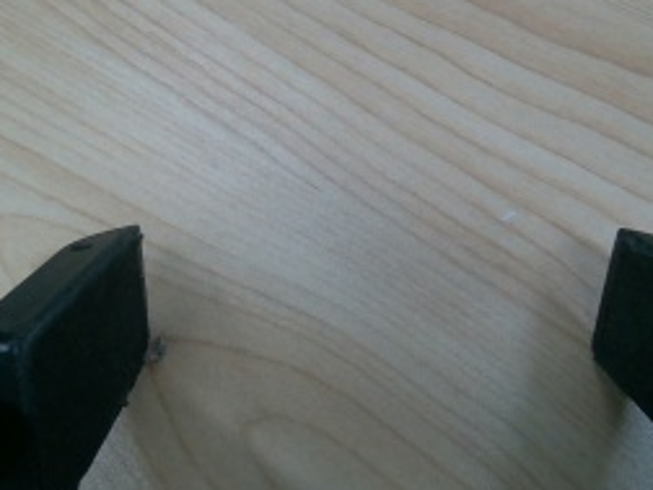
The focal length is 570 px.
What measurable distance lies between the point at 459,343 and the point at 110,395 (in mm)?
60

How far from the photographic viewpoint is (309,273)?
0.108 meters

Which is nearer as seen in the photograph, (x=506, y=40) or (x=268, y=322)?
(x=268, y=322)

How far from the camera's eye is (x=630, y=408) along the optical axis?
0.321ft

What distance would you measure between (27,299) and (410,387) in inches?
2.47

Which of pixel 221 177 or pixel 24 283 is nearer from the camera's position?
pixel 24 283

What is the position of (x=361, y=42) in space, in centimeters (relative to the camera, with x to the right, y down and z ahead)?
(0.8, -4.9, 13.6)

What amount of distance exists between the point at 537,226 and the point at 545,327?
0.021 metres

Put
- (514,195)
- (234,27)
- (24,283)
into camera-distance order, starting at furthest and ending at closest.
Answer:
1. (234,27)
2. (514,195)
3. (24,283)

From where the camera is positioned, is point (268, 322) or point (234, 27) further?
point (234, 27)

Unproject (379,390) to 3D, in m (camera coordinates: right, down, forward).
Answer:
(0.009, 0.025, 0.099)

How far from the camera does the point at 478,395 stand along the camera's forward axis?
0.098 metres

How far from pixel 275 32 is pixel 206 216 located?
0.053 metres

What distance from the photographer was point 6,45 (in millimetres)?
134

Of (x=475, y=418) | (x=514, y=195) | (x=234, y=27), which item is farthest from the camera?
(x=234, y=27)

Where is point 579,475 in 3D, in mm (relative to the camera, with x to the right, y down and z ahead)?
(41, 38, 93)

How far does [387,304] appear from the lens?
0.106m

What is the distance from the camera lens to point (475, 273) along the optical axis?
109 millimetres

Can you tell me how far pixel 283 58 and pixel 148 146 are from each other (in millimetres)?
38

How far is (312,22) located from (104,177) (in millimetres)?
63

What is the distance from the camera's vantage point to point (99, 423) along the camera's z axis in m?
0.075

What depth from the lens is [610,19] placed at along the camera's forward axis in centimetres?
14.0

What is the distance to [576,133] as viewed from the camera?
12.4 cm
